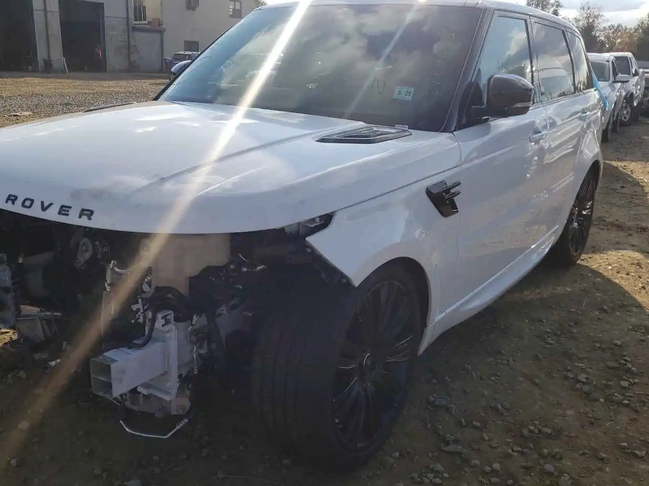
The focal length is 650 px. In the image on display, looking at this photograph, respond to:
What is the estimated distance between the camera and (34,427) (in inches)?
116

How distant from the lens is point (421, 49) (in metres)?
3.36

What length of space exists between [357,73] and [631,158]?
407 inches

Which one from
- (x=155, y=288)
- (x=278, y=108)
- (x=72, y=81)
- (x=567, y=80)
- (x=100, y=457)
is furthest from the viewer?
(x=72, y=81)

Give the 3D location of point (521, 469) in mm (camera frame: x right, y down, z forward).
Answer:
(871, 1008, 2917)

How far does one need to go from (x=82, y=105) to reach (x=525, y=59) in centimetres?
1449

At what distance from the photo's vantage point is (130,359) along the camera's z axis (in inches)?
86.7

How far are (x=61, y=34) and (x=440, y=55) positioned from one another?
41.6m

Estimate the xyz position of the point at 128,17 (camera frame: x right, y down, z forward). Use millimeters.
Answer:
(-12616, -14547, 41507)

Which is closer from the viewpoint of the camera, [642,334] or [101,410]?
[101,410]

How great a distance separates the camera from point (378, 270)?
99.8 inches

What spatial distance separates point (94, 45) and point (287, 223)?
44.5 metres

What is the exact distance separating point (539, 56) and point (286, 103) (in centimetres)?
194

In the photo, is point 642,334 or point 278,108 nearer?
point 278,108

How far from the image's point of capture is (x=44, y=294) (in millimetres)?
2791

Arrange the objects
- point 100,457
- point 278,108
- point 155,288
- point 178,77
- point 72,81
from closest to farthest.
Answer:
point 155,288 < point 100,457 < point 278,108 < point 178,77 < point 72,81

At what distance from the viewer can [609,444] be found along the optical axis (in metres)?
3.15

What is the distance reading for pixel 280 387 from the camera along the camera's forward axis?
2395 millimetres

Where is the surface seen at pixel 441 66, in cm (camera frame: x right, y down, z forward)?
(58, -88, 327)

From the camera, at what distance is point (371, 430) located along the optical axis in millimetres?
2815

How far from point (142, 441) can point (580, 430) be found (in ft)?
6.92

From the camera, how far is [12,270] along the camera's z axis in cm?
269
